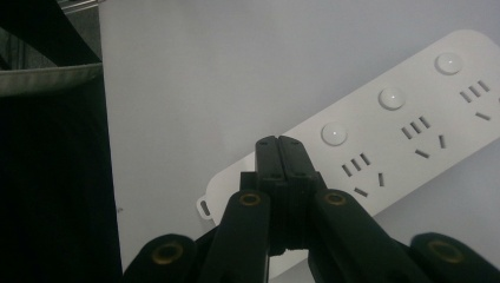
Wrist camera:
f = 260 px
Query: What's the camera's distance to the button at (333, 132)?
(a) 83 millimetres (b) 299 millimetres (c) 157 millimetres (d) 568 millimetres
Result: c
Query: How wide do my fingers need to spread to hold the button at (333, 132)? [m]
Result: 0.015 metres
